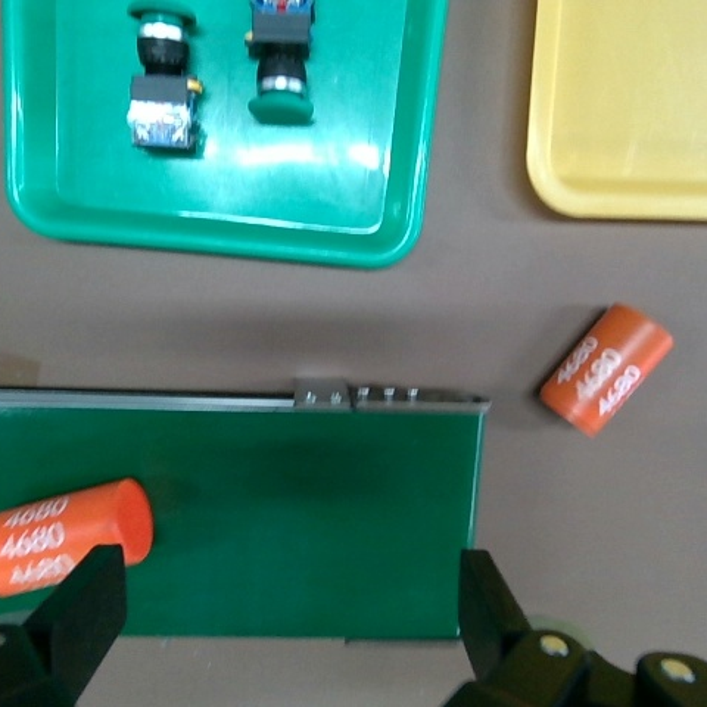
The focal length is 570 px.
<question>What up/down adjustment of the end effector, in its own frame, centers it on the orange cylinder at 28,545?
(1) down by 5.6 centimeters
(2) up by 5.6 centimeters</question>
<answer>1</answer>
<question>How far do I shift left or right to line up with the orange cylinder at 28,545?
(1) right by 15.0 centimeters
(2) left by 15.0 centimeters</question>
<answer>2</answer>
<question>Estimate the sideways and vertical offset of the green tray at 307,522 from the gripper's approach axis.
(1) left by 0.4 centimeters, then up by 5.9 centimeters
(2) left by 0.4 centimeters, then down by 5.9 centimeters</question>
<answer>2</answer>
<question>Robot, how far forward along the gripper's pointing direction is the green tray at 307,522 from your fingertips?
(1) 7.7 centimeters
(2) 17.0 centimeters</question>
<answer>2</answer>
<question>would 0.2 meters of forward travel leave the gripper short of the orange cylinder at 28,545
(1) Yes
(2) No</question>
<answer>2</answer>
